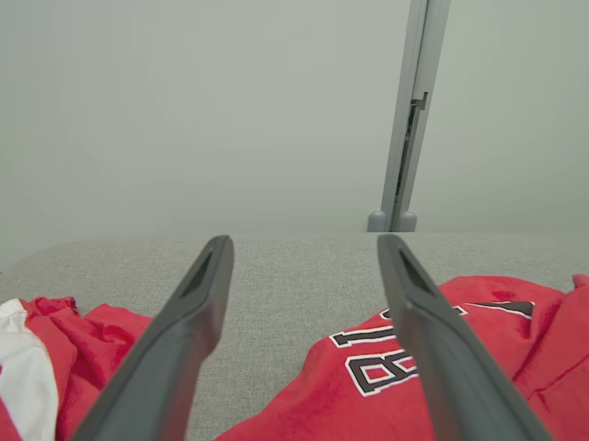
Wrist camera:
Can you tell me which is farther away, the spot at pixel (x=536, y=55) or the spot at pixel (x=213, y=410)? The more distant is the spot at pixel (x=536, y=55).
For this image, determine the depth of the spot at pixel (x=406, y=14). Close to 63.4 centimeters.
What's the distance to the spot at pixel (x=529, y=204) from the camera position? The spot at pixel (x=529, y=204) sits about 81.9 centimeters away.
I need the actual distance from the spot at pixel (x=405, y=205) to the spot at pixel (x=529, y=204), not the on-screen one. Around 29.9 centimeters, point to point.
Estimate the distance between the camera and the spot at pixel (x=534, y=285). Its depth is about 28.1 centimeters.
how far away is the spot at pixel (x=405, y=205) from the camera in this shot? 81.9 centimeters or so.
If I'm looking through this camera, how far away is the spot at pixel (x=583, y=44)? The depth is 65.4 centimeters.
